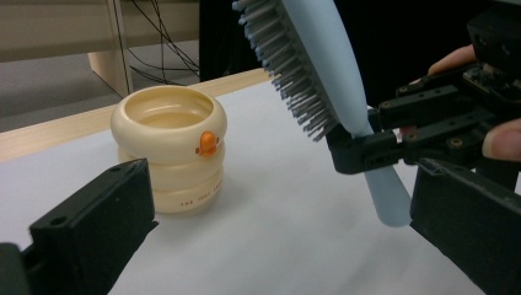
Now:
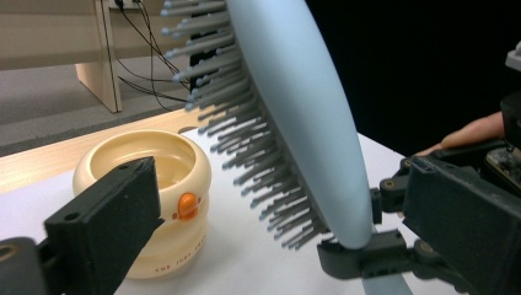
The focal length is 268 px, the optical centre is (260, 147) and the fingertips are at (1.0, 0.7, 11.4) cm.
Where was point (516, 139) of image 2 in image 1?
[482, 54]
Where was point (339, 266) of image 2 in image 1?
[346, 160]
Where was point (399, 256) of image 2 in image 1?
[392, 146]
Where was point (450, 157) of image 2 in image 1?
[435, 80]
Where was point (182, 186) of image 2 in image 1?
[202, 126]
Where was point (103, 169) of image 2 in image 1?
[137, 117]
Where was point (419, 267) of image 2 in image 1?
[407, 153]
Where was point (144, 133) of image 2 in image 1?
[167, 89]
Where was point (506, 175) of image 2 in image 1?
[475, 83]
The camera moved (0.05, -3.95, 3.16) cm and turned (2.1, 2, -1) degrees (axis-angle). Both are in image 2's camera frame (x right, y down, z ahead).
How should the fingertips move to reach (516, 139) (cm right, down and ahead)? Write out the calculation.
Match in image 1: (482, 54)
Lens distortion: small
Corrected for the turn = (482, 54) rotated by (-2.1, -2, 1) degrees = (466, 71)
Parallax in y = 71 - 139 = -68 px
Pixels from centre = 71 - 147 = -76 px
Depth = (focal length * move down - pixels from centre * move ahead) / parallax = (268 * (-3.95) - (-76) * 3.16) / (-68) = (-1058.6 - (-240.16)) / (-68) = -818.44 / (-68) = 12.0 cm
Right of the camera = (x - centre x) * depth / focal length = (516 - 260) * 12.0 / 268 = 11.5 cm
Down from the camera = (y - centre y) * depth / focal length = (139 - 147) * 12.0 / 268 = -0.4 cm
From the fingertips = (right, down, depth) - fingertips = (11.5, -0.4, 12.0) - (1.0, 0.7, 11.4) = (10.5, -1.1, 0.6) cm
Is that point where the fingertips would close? no
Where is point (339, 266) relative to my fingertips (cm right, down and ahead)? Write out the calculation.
Match in image 1: (346, 160)
Lens distortion: small
Corrected for the turn = (346, 160) rotated by (-2.1, -2, 1) degrees = (336, 171)
Parallax in y = 171 - 266 = -95 px
Pixels from centre = 171 - 147 = 24 px
Depth = (focal length * move down - pixels from centre * move ahead) / parallax = (268 * (-3.95) - 24 * 3.16) / (-95) = (-1058.6 - 75.84) / (-95) = -1134.44 / (-95) = 11.9 cm
Right of the camera = (x - centre x) * depth / focal length = (339 - 260) * 11.9 / 268 = 3.5 cm
Down from the camera = (y - centre y) * depth / focal length = (266 - 147) * 11.9 / 268 = 5.3 cm
From the fingertips = (right, down, depth) - fingertips = (3.5, 5.3, 11.9) - (1.0, 0.7, 11.4) = (2.5, 4.6, 0.5) cm
Is that point where the fingertips would close? no
